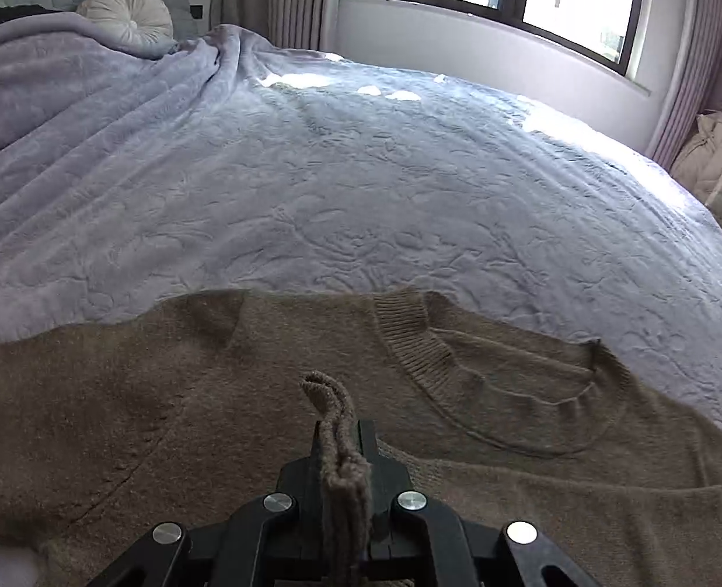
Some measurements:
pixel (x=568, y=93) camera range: 1323 mm.
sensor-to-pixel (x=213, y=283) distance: 227 mm.
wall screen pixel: Not in the image.
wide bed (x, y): (x=349, y=188)
